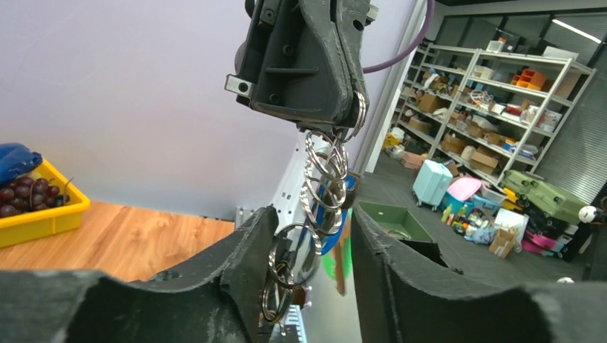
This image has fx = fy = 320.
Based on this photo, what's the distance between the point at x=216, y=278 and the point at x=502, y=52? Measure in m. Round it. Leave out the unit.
5.4
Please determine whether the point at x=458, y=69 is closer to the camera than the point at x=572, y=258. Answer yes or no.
no
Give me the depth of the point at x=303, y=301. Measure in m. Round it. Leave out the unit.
0.6
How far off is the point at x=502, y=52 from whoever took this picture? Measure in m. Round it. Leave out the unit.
4.3
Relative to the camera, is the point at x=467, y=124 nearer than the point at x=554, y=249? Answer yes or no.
no
